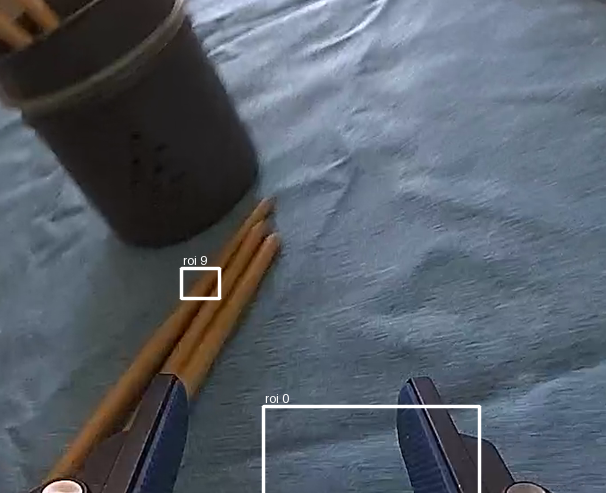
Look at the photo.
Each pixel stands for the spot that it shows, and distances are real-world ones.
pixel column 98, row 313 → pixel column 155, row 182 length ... 58 millimetres.
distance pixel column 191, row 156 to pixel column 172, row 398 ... 111 millimetres.
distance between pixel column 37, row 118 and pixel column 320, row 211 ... 107 millimetres.
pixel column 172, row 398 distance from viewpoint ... 108 millimetres.
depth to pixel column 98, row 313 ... 206 millimetres.
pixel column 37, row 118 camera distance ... 171 millimetres.
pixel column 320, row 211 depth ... 200 millimetres.
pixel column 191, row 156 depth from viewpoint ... 197 millimetres.
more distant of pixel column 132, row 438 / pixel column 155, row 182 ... Pixel column 155, row 182.
